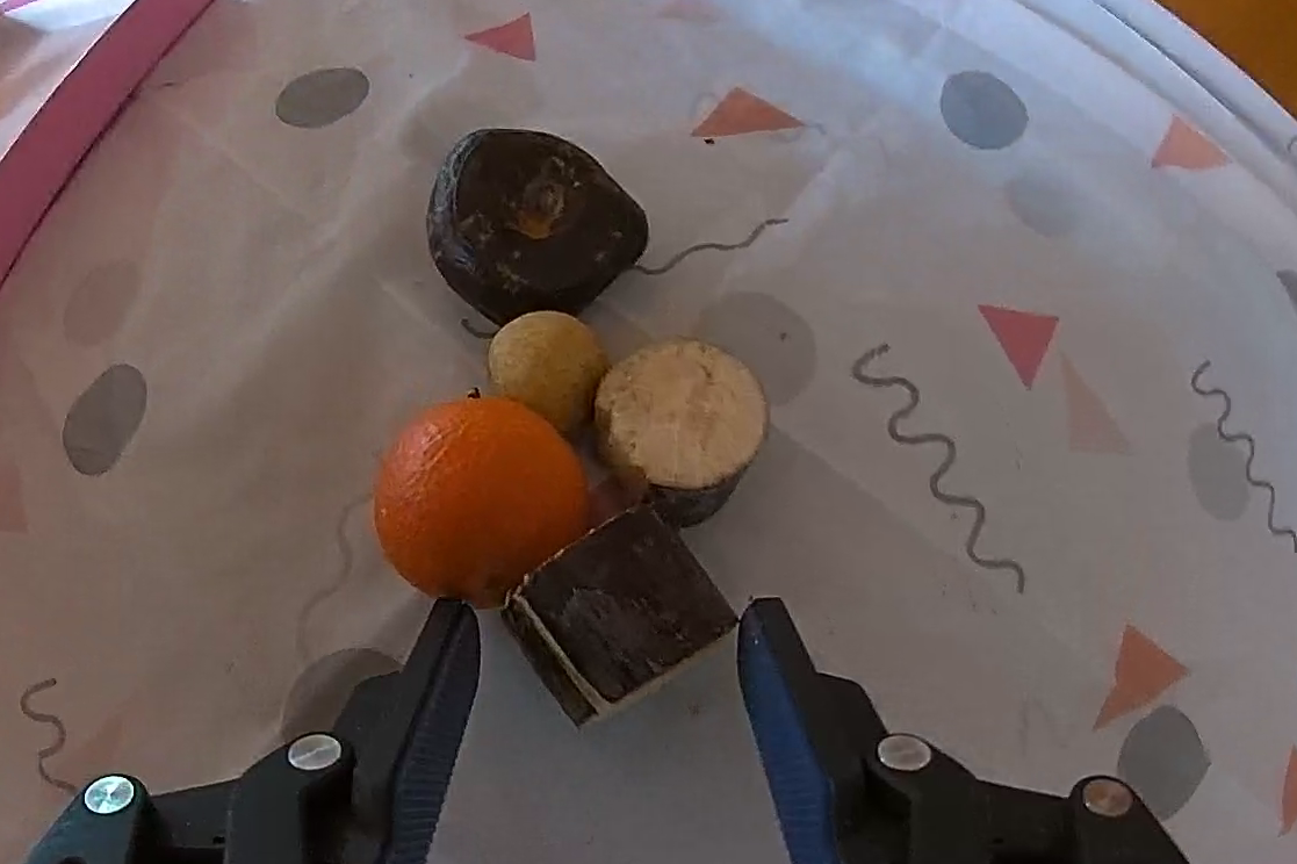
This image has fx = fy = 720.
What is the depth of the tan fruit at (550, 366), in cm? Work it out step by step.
True size ≈ 2.4 cm
Endpoints: (497, 334), (596, 393)
Apparent size = sqrt((596 - 497)^2 + (393 - 334)^2) = 115 px
Depth = focal length * true size / apparent size = 720 * 2.4 / 115 = 15.0 cm
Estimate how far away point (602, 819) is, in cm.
12.4
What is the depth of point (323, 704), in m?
0.131
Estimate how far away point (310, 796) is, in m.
0.068
